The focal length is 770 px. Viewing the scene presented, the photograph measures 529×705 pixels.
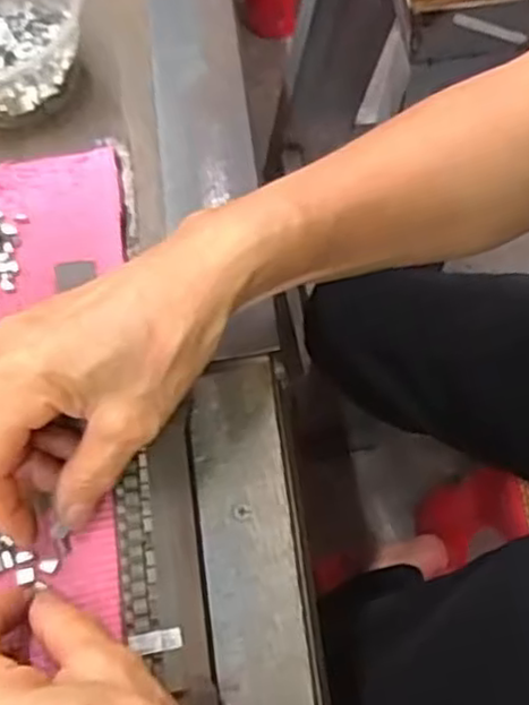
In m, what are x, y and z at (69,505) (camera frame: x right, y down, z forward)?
(-0.077, 0.063, 0.329)

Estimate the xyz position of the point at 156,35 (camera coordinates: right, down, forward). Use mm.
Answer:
(-58, -180, 466)

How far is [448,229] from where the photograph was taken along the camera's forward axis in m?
0.350

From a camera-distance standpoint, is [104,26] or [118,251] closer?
[118,251]

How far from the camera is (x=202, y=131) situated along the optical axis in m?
0.432

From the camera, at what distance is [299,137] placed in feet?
3.633

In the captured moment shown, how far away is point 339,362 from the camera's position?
2.471ft

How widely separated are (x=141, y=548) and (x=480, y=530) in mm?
539

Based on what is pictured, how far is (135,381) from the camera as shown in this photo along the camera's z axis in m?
0.300

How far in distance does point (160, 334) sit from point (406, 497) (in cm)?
79.1

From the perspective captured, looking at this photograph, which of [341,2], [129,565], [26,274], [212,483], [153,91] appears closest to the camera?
[129,565]

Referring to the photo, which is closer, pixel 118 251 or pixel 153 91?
pixel 118 251

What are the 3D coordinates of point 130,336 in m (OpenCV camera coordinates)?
(-0.047, -0.005, 0.297)

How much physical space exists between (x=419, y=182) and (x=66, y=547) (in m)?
0.217

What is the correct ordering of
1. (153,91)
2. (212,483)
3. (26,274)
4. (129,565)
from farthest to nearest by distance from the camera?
(153,91)
(26,274)
(212,483)
(129,565)

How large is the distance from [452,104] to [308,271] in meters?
0.100

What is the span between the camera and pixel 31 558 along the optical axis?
340 mm

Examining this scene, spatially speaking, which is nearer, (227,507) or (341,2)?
(227,507)

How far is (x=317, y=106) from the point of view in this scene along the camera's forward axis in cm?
103.1

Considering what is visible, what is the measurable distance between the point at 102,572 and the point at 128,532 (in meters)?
0.023

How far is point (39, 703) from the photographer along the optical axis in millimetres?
252

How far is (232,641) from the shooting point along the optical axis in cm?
32.6

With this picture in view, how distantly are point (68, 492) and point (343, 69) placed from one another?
0.801 meters
